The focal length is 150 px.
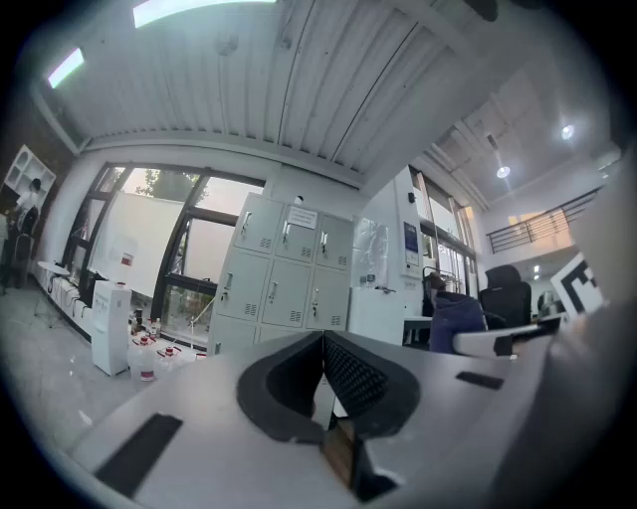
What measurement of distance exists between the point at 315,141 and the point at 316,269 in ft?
5.19

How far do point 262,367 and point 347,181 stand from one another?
2150 millimetres

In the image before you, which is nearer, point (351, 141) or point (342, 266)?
point (342, 266)

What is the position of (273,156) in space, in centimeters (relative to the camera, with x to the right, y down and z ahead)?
(-58.0, -123.2, 162.4)

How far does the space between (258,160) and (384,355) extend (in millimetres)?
2178

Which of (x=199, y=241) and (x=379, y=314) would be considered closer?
(x=379, y=314)

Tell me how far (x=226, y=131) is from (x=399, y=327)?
291.7 centimetres

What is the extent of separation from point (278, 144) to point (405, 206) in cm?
214.9

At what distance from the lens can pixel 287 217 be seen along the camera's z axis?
1098mm

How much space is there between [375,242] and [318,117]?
4.806 feet

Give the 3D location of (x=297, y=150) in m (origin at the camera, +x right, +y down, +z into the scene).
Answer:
(-0.296, -1.364, 1.705)

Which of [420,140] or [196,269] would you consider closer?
[420,140]

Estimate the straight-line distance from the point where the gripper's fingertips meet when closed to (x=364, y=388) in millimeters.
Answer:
55

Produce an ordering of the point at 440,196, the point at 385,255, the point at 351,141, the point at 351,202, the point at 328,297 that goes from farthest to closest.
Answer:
the point at 440,196
the point at 351,202
the point at 351,141
the point at 385,255
the point at 328,297

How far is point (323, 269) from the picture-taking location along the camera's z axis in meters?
1.09

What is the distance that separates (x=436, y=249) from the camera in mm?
2677

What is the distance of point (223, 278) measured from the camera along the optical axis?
2.814 feet

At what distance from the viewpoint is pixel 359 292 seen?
1064 millimetres

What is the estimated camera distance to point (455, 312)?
0.14 m

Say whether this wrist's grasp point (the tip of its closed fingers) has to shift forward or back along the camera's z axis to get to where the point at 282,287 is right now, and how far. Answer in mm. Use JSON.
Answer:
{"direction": "forward", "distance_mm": 855}

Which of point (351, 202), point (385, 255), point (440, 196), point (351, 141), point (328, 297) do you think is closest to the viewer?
point (328, 297)

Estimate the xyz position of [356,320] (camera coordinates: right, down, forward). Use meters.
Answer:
(0.263, 0.468, 1.009)

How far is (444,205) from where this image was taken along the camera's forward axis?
132.84 inches

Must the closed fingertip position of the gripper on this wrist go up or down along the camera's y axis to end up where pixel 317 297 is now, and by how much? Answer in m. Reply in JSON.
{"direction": "down", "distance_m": 0.242}

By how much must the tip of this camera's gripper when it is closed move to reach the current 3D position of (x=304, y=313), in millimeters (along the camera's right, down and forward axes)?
(-114, 338, 856)

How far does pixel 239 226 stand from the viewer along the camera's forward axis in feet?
3.18

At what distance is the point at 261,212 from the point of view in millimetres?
1045
